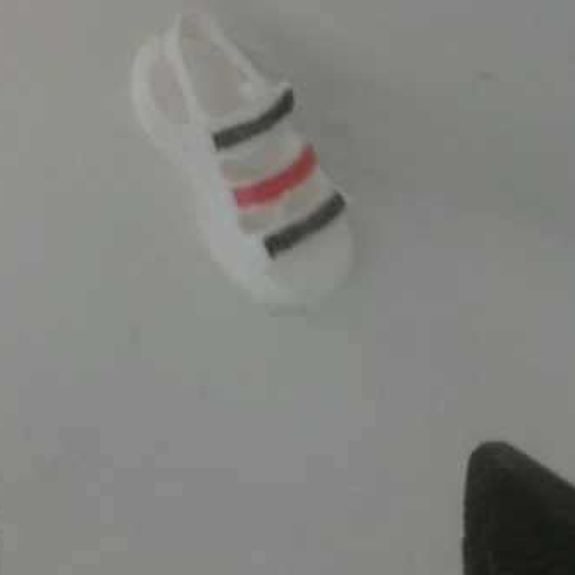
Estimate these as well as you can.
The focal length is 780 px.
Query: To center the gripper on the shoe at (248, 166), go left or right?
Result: right
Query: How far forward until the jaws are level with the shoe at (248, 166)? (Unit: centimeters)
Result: 20.9
